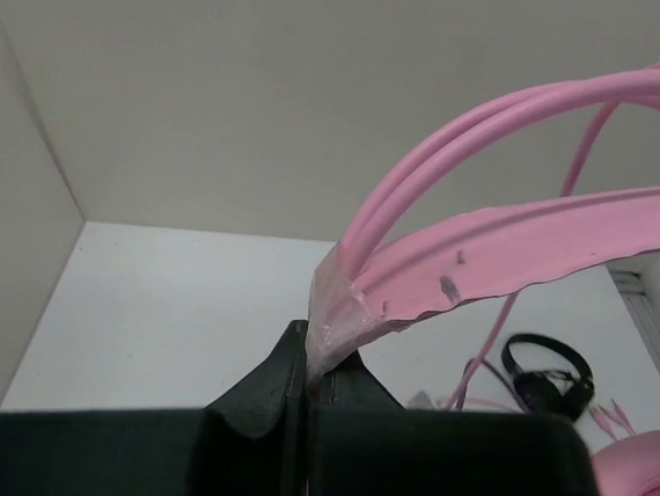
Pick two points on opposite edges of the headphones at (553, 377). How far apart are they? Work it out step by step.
Real span ~ 14.3 cm
Edge pixels: (504, 365), (593, 387)
Span in pixels = sqrt((593 - 504)**2 + (387 - 365)**2) = 92 px
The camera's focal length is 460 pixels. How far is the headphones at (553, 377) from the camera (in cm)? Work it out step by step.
Distance = focal length * real span / span in pixels = 460 * 14.3 / 92 = 71.5 cm
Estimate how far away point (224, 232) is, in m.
0.90
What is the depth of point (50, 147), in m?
0.74
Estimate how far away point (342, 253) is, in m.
0.11
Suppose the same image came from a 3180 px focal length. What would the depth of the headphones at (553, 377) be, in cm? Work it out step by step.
Distance = focal length * real span / span in pixels = 3180 * 14.3 / 92 = 494.3 cm
